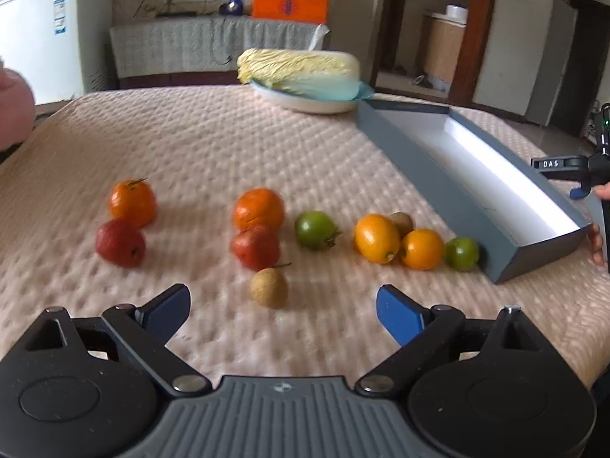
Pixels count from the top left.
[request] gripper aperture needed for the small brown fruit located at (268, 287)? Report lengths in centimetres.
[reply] About 2.4cm.
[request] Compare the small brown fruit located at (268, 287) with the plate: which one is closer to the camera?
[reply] The small brown fruit.
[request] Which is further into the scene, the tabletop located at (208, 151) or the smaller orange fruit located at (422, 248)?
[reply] The tabletop.
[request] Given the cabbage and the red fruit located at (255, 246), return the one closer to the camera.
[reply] The red fruit.
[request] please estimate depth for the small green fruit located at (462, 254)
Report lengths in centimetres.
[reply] About 21.9cm.
